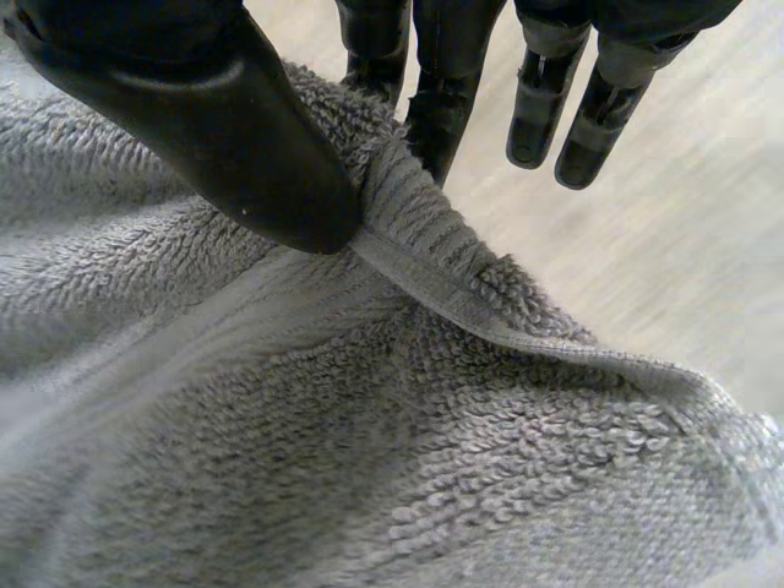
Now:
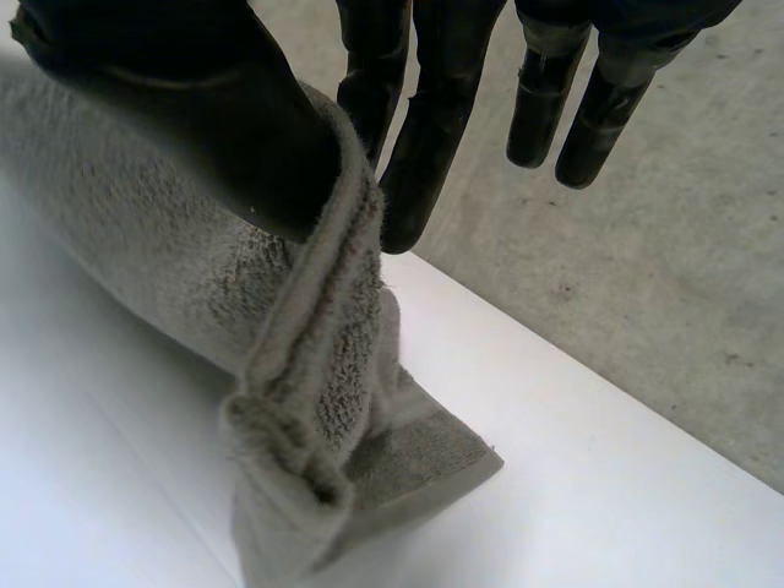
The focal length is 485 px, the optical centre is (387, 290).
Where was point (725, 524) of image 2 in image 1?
out of view
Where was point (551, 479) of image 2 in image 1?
out of view
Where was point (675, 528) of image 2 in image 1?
out of view
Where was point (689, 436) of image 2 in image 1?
out of view
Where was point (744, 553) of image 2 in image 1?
out of view
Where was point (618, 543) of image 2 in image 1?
out of view
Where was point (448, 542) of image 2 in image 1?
out of view
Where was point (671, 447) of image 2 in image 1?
out of view
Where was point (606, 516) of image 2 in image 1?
out of view
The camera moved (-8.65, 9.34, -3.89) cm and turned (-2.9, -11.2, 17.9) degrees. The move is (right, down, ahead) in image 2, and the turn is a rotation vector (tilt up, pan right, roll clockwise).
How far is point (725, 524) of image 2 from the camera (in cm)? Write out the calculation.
Match in image 1: out of view, so can't triangulate
Depth ≈ 47.9 cm
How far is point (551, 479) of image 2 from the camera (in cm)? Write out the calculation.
Match in image 1: out of view, so can't triangulate
Depth ≈ 46.0 cm
